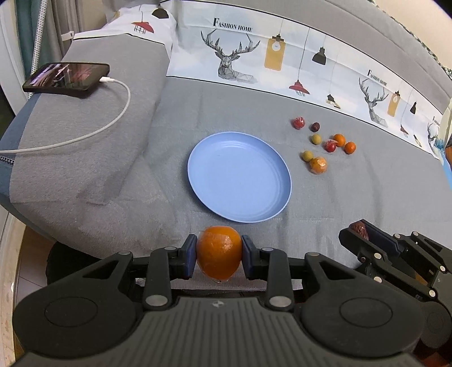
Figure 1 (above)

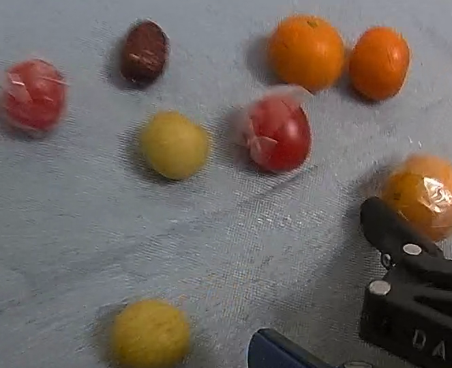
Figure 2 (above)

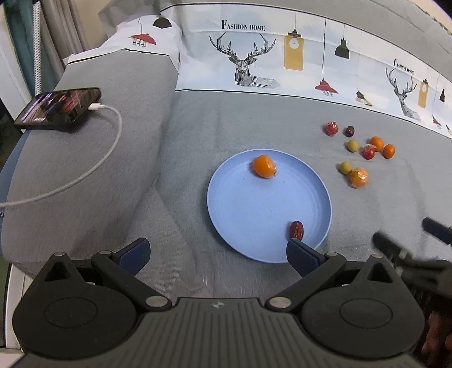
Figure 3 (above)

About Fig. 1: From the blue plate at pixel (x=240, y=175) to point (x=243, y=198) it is two inches.
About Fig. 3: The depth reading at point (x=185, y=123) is seventeen inches.
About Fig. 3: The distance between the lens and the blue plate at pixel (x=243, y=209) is thirteen inches.
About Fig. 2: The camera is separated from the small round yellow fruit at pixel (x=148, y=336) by six inches.
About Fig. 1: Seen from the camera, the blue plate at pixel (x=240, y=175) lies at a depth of sixteen inches.
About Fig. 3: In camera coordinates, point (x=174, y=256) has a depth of ten inches.
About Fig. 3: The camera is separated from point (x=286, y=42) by nineteen inches.
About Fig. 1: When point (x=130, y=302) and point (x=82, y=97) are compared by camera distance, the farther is point (x=82, y=97).
